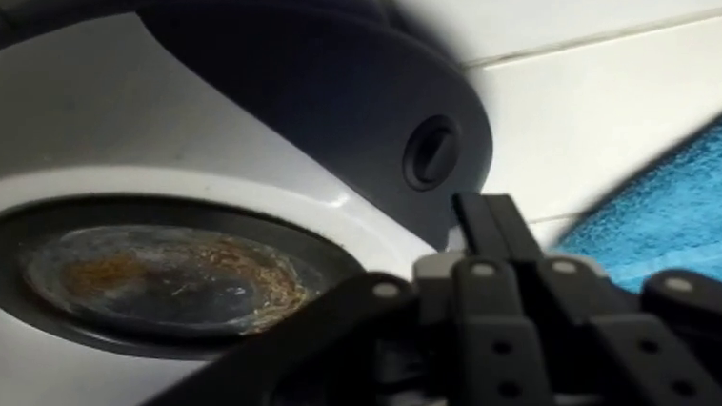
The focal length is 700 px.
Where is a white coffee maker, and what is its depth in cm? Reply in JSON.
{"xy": [58, 101], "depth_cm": 19.1}
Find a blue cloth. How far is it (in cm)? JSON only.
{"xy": [706, 206], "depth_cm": 27.5}
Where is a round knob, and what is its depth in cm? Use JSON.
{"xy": [432, 152], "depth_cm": 21.4}
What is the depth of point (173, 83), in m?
0.19
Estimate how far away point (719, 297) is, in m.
0.12
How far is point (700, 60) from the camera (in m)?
0.22
